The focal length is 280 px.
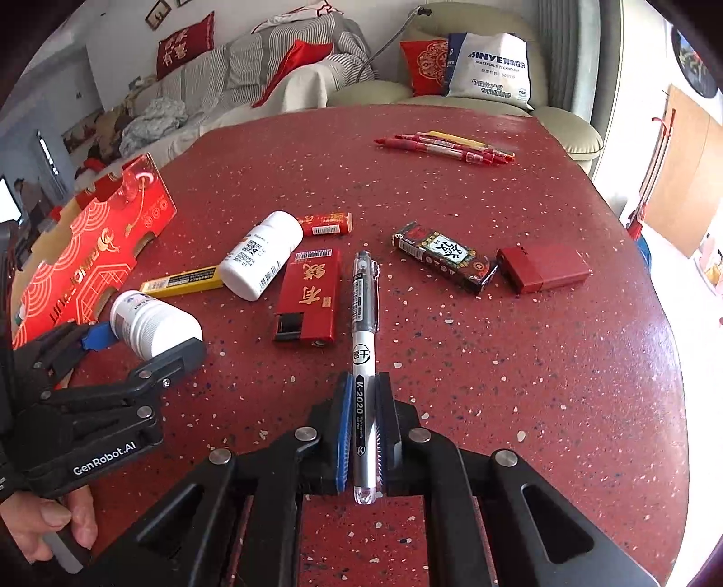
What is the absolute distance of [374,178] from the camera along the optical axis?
0.25 meters

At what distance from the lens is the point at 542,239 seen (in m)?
0.18

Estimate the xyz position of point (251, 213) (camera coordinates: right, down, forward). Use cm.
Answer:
(-10.5, -8.9, 23.5)

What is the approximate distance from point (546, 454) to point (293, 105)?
1.13 meters

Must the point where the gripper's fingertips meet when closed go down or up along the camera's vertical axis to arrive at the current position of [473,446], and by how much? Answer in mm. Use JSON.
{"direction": "down", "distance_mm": 25}

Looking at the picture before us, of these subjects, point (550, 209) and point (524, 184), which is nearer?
point (550, 209)

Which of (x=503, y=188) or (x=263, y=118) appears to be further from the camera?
(x=263, y=118)

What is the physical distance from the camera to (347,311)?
0.16 metres

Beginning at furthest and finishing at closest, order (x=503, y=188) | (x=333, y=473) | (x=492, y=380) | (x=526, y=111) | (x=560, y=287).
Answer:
(x=526, y=111) → (x=503, y=188) → (x=560, y=287) → (x=492, y=380) → (x=333, y=473)

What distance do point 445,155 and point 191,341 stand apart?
29.7 centimetres

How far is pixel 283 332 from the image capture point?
0.14m

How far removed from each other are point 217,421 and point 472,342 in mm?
142

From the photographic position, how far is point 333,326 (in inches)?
5.68

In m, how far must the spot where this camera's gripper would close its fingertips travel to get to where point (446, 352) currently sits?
0.04

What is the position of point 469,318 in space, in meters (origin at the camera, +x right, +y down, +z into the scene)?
(0.059, 0.005, 0.147)

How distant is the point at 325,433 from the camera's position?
7.7 cm

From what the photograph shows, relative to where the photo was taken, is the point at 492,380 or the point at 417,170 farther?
the point at 417,170

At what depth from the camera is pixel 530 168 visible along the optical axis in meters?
0.25

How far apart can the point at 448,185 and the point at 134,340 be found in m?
0.27

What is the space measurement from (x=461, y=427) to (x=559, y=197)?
24.4 centimetres

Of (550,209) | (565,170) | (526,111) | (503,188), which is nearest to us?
(550,209)

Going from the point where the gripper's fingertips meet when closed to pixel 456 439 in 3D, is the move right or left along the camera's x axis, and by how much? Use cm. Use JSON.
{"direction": "right", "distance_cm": 4.0}

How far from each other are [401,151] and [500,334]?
245 millimetres

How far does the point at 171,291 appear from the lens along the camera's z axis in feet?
0.58

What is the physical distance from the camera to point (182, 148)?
3.481ft

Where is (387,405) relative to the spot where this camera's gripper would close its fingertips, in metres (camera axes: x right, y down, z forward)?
(0.007, -0.004, -0.041)

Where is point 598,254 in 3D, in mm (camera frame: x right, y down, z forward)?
(193, -44, 165)
